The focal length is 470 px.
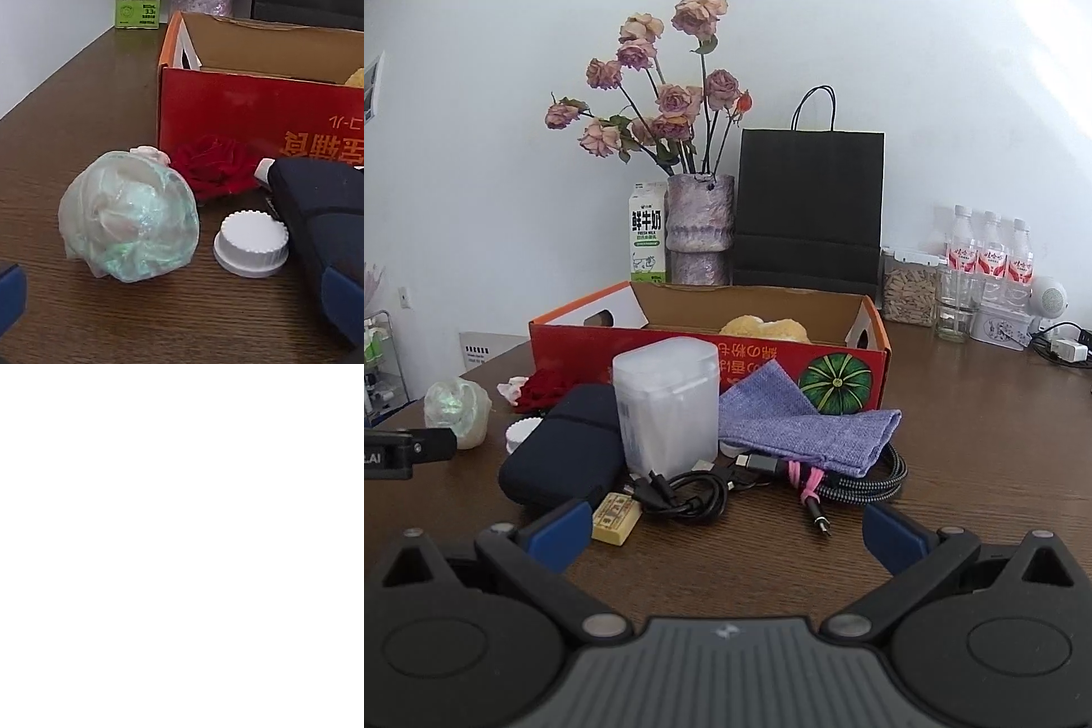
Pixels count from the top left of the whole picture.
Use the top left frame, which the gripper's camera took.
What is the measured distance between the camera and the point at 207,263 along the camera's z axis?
0.800 ft

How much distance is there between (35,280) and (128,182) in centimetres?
7.4

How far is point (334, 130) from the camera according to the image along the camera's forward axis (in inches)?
11.90

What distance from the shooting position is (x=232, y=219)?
0.824 feet

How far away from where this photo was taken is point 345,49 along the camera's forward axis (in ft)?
1.630

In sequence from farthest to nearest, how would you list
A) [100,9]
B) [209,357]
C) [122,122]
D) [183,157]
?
[100,9] > [122,122] > [183,157] > [209,357]

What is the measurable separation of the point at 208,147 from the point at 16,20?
0.712 m

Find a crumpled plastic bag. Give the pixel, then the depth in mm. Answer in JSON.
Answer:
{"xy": [129, 215], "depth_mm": 197}

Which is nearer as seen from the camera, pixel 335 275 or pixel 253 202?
pixel 335 275

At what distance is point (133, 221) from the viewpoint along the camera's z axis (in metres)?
0.197

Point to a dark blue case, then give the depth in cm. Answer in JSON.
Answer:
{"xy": [340, 215], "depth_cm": 23.1}

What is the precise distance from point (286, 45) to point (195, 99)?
0.252 m

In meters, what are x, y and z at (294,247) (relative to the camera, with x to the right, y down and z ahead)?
(0.063, 0.037, 0.253)

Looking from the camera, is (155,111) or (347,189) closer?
(347,189)

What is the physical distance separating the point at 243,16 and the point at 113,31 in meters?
0.222

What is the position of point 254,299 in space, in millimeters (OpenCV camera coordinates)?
(36, 58, 223)

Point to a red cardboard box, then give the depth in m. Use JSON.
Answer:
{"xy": [328, 122], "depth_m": 0.299}

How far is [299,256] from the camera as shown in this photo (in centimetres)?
22.5

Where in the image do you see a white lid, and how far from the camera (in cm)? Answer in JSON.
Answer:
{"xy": [251, 243], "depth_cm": 23.4}

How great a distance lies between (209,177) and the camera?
27.5 cm

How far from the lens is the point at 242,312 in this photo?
0.706 feet
